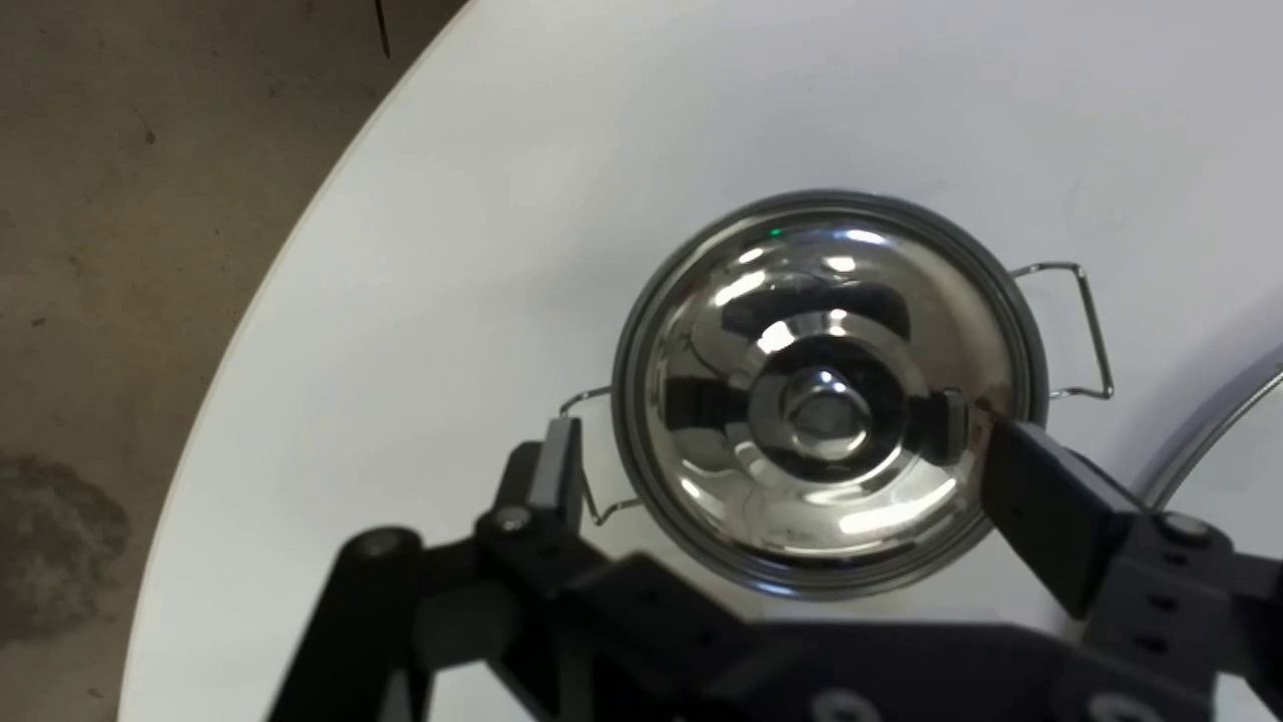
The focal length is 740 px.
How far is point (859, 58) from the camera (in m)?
0.198
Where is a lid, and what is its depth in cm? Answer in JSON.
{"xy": [830, 344], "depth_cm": 16.5}
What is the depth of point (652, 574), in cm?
9.6
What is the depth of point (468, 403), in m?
0.231
